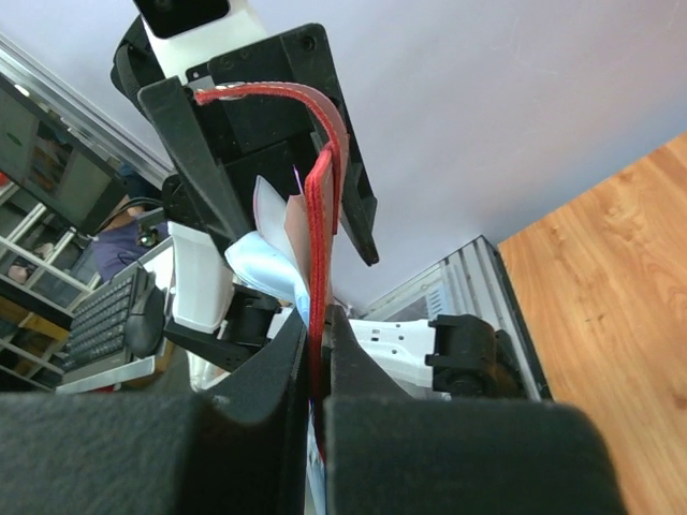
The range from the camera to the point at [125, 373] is 61.9 centimetres.
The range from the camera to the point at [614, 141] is 67.8 centimetres.
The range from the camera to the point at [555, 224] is 69.8 centimetres.
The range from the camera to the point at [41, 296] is 394.4 centimetres.
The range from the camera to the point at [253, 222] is 21.7 centimetres.
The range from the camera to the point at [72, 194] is 67.9 centimetres.
